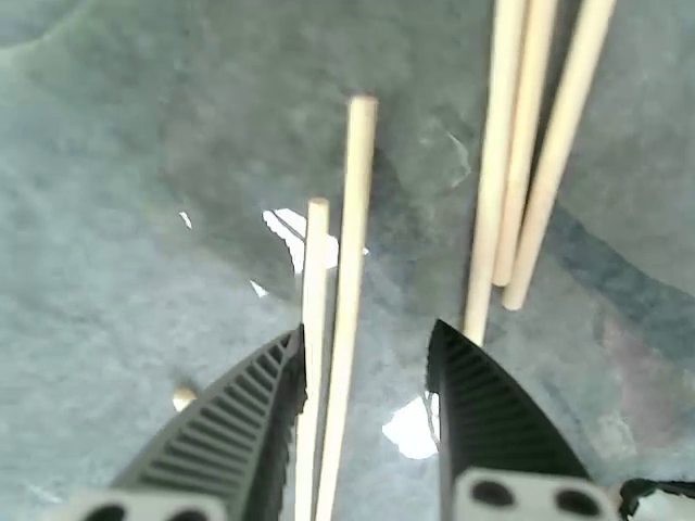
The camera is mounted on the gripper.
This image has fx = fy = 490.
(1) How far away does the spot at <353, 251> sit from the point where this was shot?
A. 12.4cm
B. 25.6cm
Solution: A. 12.4cm
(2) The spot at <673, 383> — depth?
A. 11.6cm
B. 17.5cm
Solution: B. 17.5cm
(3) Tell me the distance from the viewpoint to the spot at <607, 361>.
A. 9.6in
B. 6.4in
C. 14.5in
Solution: B. 6.4in
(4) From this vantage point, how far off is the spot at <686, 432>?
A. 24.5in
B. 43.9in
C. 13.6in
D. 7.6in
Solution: D. 7.6in
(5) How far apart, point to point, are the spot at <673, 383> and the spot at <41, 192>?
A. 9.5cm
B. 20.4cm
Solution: B. 20.4cm
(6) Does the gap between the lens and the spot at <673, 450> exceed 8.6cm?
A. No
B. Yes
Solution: B. Yes
